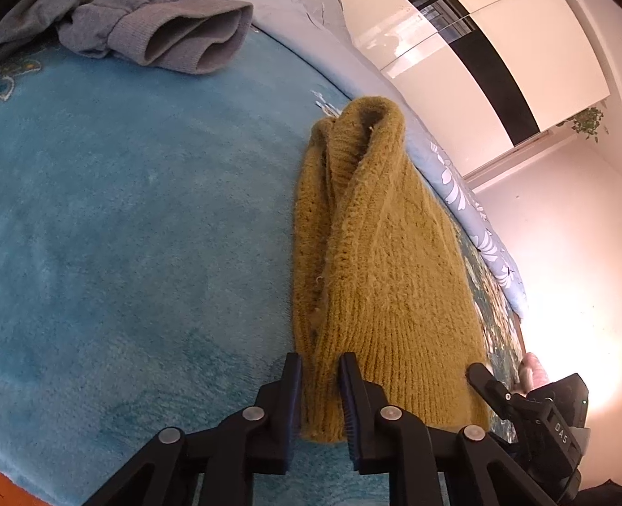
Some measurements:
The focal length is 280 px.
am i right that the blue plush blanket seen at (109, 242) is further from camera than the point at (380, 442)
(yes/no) Yes.
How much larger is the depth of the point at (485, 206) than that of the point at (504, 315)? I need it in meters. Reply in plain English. By about 1.916 meters.
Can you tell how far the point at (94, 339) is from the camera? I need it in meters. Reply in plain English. Its depth is about 0.073 meters.
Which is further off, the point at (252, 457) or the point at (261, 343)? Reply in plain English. The point at (261, 343) is further.
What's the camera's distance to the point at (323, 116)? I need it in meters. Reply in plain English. Roughly 0.338 meters from the viewpoint.
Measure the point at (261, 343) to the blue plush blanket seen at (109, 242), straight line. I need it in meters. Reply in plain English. Roughly 0.083 meters.
